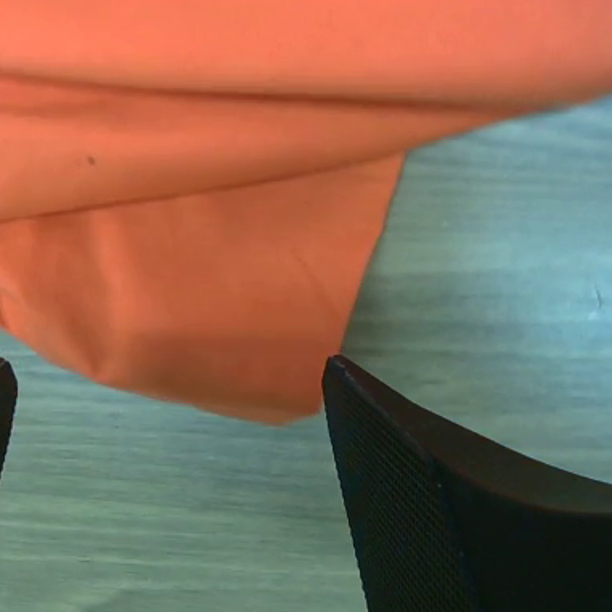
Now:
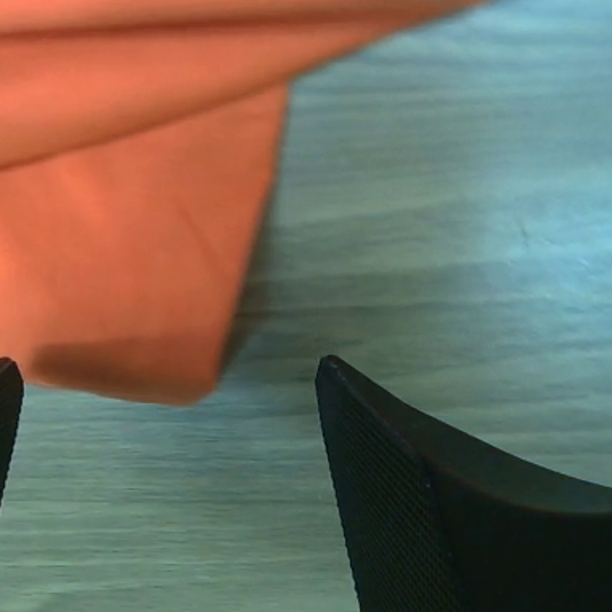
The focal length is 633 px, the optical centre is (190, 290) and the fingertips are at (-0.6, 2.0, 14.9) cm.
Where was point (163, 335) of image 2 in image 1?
[270, 359]
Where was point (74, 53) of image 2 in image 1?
[226, 112]
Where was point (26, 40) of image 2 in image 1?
[189, 99]
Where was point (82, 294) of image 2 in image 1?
[199, 318]
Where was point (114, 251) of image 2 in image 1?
[233, 281]
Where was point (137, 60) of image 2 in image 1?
[280, 123]
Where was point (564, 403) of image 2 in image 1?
out of view
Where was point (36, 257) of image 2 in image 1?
[159, 281]
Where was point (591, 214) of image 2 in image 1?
out of view
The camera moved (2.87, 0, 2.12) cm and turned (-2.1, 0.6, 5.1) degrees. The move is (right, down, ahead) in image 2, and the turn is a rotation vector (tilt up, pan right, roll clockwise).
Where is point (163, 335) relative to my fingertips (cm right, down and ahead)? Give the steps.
Same point in image 1: (270, 359)
Lens distortion: small
Without the rotation = (270, 359) rotated by (2.1, -0.6, -5.1) degrees = (268, 329)
Parallax in x = 268 - 163 = 105 px
Pixels from centre = 268 - 190 = 78 px
Depth = (focal length × move right - pixels from centre × move ahead) / parallax = (633 × 2.87 - 78 × 2.12) / 105 = (1816.71 - 165.36) / 105 = 1651.35 / 105 = 15.7 cm
Right of the camera = (x - centre x) × depth / focal length = (163 - 190) × 15.7 / 633 = -0.7 cm
Down from the camera = (y - centre y) × depth / focal length = (335 - 290) × 15.7 / 633 = 1.1 cm
From the fingertips = (right, down, depth) - fingertips = (-0.7, 1.1, 15.7) - (-0.6, 2.0, 14.9) = (-0.1, -0.9, 0.8) cm
Between the fingers? maybe
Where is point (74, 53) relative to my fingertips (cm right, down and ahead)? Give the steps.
Same point in image 1: (226, 112)
Lens distortion: small
Without the rotation = (226, 112) rotated by (2.1, -0.6, -5.1) degrees = (203, 85)
Parallax in x = 203 - 74 = 129 px
Pixels from centre = 203 - 190 = 13 px
Depth = (focal length × move right - pixels from centre × move ahead) / parallax = (633 × 2.87 - 13 × 2.12) / 129 = (1816.71 - 27.56) / 129 = 1789.15 / 129 = 13.9 cm
Right of the camera = (x - centre x) × depth / focal length = (74 - 190) × 13.9 / 633 = -2.5 cm
Down from the camera = (y - centre y) × depth / focal length = (53 - 290) × 13.9 / 633 = -5.2 cm
From the fingertips = (right, down, depth) - fingertips = (-2.5, -5.2, 13.9) - (-0.6, 2.0, 14.9) = (-1.9, -7.2, -1.0) cm
Between the fingers? no
